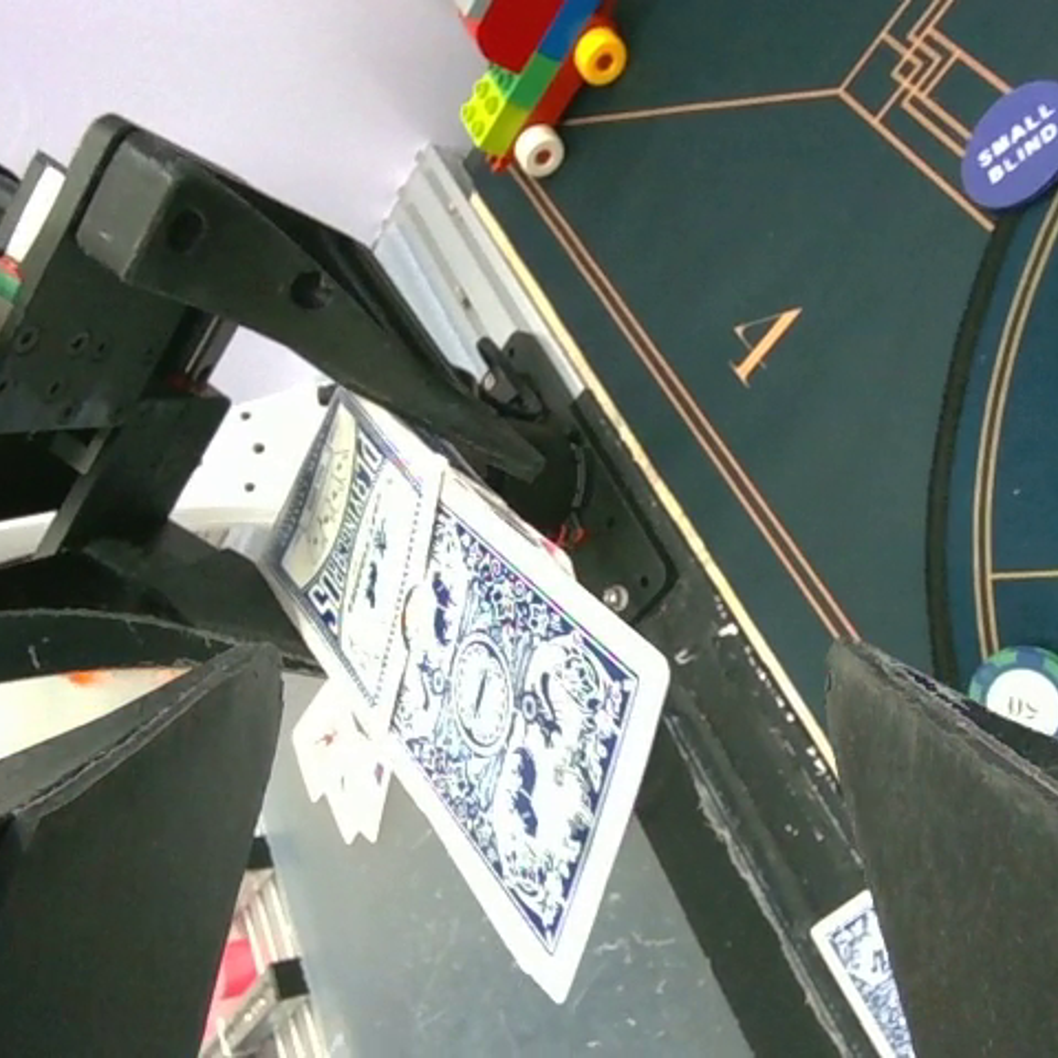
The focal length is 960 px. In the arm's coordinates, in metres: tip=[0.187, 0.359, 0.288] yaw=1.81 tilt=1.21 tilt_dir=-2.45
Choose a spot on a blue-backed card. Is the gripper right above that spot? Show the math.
Blue-backed card: at (534, 688)
Going straight down, the gripper lands at: (569, 711)
Gap right in the image ~ -0.009 m
Gap up in the image ~ 0.004 m
Image right, in the arm's axes = (cos(yaw), sin(yaw)) = (cos(1.81), sin(1.81)) = (-0.237, 0.972)
Image up, in the arm's axes = (-sin(yaw), cos(yaw)) = (-0.972, -0.237)
Move = gap right * image right + gap up * image up = -0.009 * (-0.237, 0.972) + 0.004 * (-0.972, -0.237) = (-0.002, -0.010) m
New position = tip + move = (0.187, 0.359) + (-0.002, -0.010) = (0.185, 0.349) m
Length of the move = sqrt((-0.002)**2 + (-0.010)**2) = 0.010 m
Lined up (within 0.02 m)? 0.010 < 0.02, so yes
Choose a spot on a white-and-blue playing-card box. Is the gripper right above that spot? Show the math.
White-and-blue playing-card box: at (353, 530)
Going straight down, the gripper lands at: (569, 711)
Gap right in the image ~ -0.080 m
Gap up in the image ~ 0.042 m
Image right, in the arm's axes = (cos(yaw), sin(yaw)) = (cos(1.81), sin(1.81)) = (-0.237, 0.972)
Image up, in the arm's axes = (-sin(yaw), cos(yaw)) = (-0.972, -0.237)
Move = gap right * image right + gap up * image up = -0.080 * (-0.237, 0.972) + 0.042 * (-0.972, -0.237) = (-0.022, -0.088) m
New position = tip + move = (0.187, 0.359) + (-0.022, -0.088) = (0.165, 0.271) m
Length of the move = sqrt((-0.022)**2 + (-0.088)**2) = 0.091 m
Lined up (within 0.02 m)? 0.091 >= 0.02, so no
